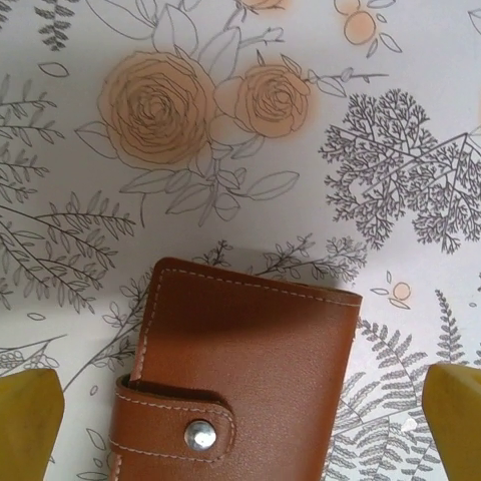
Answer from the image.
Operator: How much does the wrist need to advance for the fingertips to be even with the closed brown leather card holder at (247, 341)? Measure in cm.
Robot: Approximately 3.2 cm.
